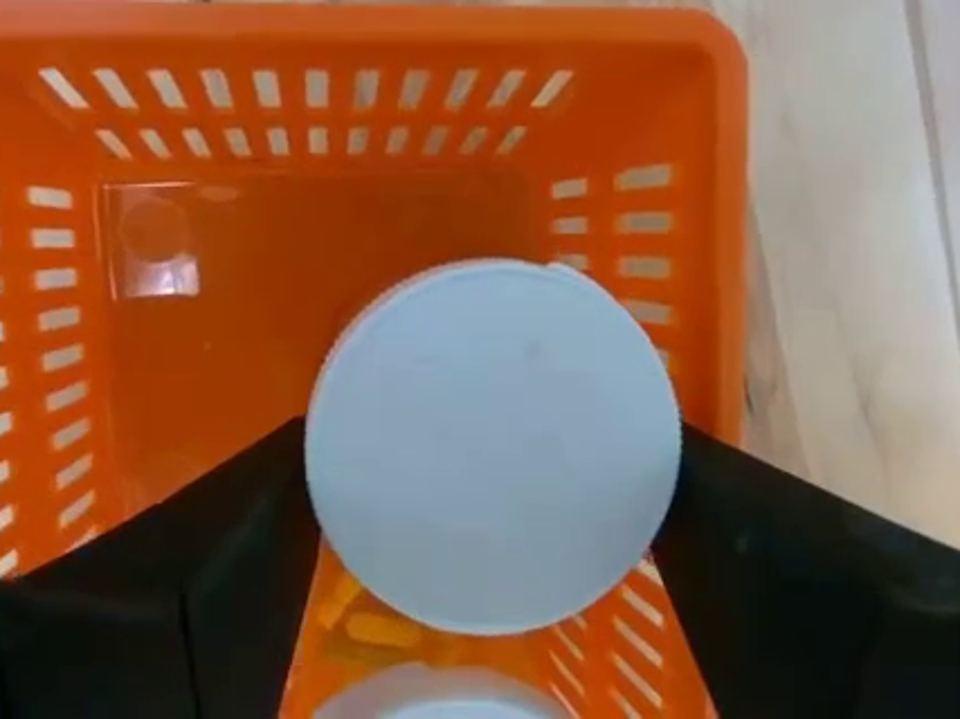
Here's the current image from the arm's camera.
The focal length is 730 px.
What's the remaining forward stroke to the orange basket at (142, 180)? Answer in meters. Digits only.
0.042
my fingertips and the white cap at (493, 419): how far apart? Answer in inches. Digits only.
1.4
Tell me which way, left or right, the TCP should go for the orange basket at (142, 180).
left
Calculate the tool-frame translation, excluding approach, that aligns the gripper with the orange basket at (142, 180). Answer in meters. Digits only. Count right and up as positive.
(-0.063, 0.033)
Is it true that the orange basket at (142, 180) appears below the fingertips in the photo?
no
